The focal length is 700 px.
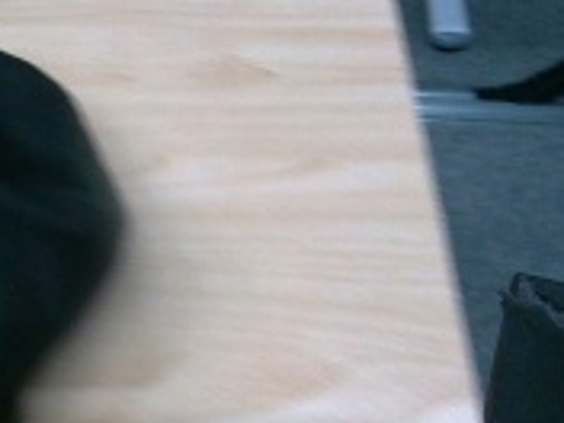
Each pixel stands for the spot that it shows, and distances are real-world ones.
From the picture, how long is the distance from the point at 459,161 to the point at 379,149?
3.068 feet

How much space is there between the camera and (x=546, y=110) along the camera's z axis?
131.8 cm

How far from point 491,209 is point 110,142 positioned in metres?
0.920

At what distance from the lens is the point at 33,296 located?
0.200 metres

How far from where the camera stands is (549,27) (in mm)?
1512

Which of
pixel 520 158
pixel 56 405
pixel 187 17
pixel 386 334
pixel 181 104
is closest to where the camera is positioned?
pixel 56 405

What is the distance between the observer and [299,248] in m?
0.266

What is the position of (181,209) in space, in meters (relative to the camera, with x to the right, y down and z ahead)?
(-0.040, -0.001, 0.275)

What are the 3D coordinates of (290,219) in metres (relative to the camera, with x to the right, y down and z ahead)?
(0.002, 0.003, 0.275)

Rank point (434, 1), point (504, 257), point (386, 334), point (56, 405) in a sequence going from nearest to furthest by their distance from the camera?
point (56, 405)
point (386, 334)
point (504, 257)
point (434, 1)

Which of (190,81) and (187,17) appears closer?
(190,81)

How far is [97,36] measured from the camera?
0.361 metres

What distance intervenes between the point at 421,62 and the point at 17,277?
50.72 inches

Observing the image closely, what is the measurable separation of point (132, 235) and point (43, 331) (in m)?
0.070

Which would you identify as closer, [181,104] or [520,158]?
[181,104]

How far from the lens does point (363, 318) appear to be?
0.803 feet

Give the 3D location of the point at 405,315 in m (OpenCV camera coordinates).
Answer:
(0.041, 0.036, 0.247)

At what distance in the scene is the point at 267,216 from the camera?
0.276 m

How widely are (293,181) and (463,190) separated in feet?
2.990

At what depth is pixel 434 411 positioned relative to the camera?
221 millimetres

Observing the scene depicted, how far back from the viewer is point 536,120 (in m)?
1.298

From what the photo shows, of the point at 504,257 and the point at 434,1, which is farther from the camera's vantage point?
the point at 434,1
